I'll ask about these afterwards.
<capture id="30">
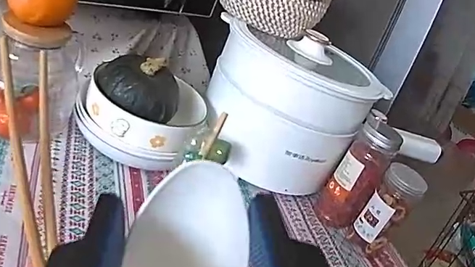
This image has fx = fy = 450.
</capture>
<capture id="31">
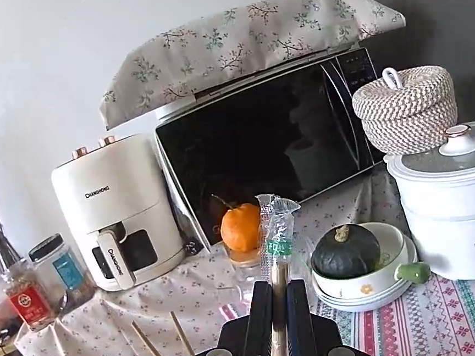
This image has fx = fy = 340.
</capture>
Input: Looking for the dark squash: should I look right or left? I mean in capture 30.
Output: left
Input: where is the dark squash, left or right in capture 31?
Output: right
